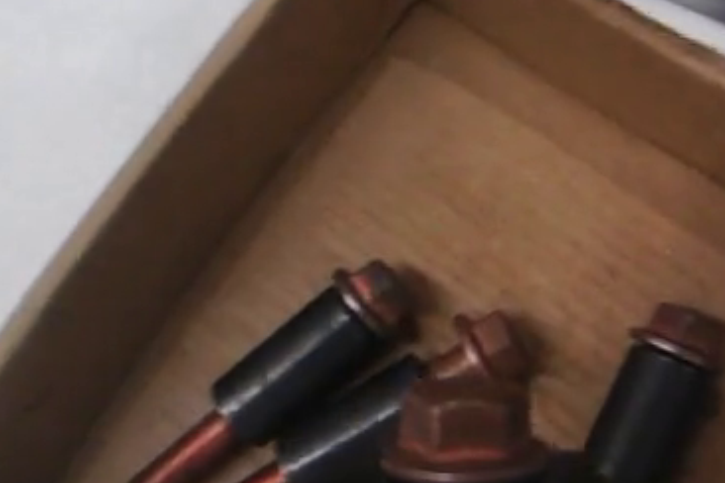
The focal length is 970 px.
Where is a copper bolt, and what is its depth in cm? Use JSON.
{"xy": [464, 438], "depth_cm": 10.5}
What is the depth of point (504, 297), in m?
0.226
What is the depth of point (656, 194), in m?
0.224
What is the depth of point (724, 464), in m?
0.210
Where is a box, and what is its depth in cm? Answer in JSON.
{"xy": [428, 101], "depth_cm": 23.8}
